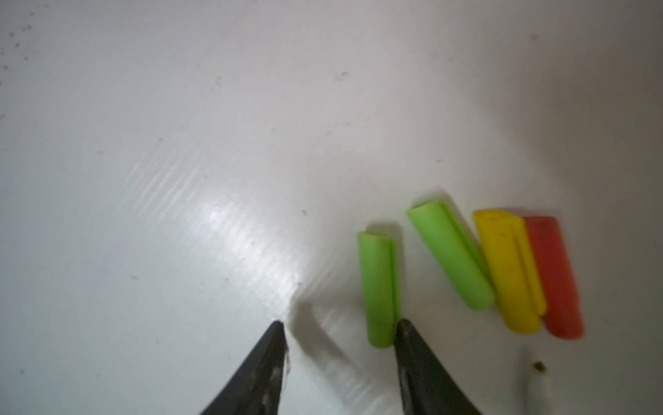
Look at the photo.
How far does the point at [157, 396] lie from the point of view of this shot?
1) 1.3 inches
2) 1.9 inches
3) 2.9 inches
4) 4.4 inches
4
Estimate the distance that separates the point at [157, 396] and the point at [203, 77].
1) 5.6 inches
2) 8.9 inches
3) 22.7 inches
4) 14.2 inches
1
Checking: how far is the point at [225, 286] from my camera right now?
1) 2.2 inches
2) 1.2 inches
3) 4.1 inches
3
